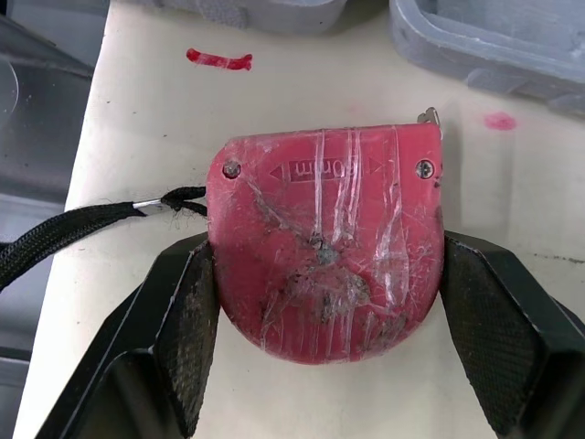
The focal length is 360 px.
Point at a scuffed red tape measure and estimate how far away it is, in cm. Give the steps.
Position in the image: (325, 219)
Endpoints: (321, 130), (334, 361)
Apparent size = sqrt((334 - 321)**2 + (361 - 130)**2) = 231 px
True size ~ 5.6 cm
Depth = focal length * true size / apparent size = 360 * 5.6 / 231 = 8.7 cm
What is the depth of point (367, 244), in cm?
8.6
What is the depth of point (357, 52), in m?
0.11
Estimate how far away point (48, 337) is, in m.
0.10
